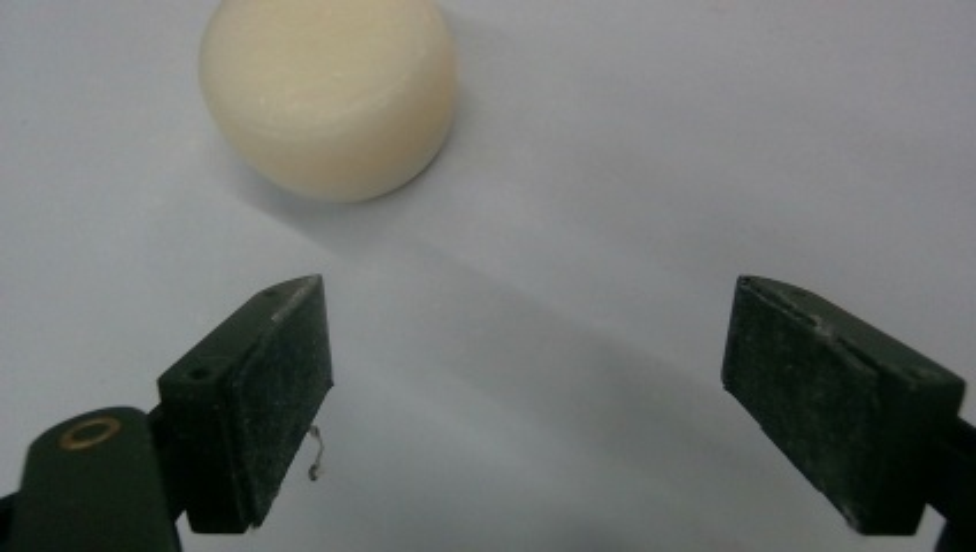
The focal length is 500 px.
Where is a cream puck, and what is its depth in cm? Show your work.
Position in the image: (328, 95)
Opposite edges: (206, 101), (454, 101)
Size in pixels = 454 - 206 = 248 px
True size ≈ 6.0 cm
Depth = focal length × true size / size in pixels = 500 × 6.0 / 248 = 12.1 cm
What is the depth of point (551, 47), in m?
0.16
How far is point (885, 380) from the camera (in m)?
0.06
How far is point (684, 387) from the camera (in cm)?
12.5
